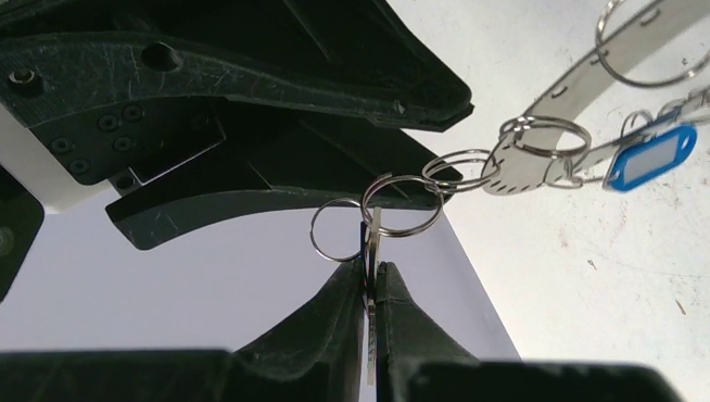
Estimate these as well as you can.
Say the depth of point x=591, y=318. No need to be exact.
=> Around 453 millimetres
Which sits further from the lens, point x=612, y=203 or point x=368, y=140?
=> Point x=612, y=203
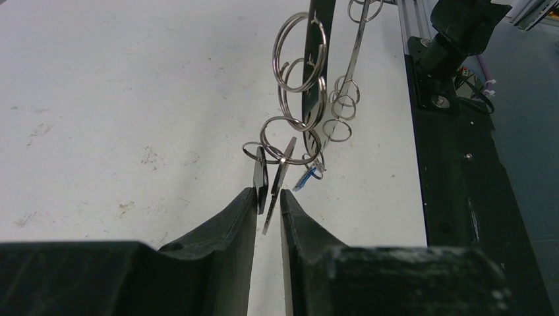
Say the depth of point x=149, y=167. No need to be exact.
=> Around 346 millimetres
Which sits further from the lens, point x=28, y=205 or point x=470, y=201?
=> Point x=470, y=201
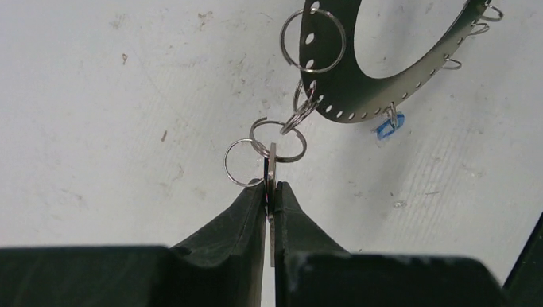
Say the depth of point x=255, y=163. No need to be exact.
=> Around 337 millimetres
Which sits further from the lens, point x=48, y=64 or point x=525, y=160?
=> Point x=48, y=64
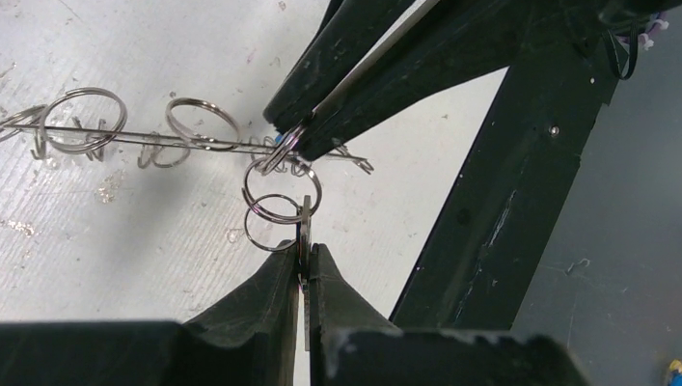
Say the depth of point x=648, y=256. No need to be exact.
=> Around 513 millimetres
Which sits further from the lens, point x=364, y=134 or point x=24, y=131?
=> Point x=364, y=134
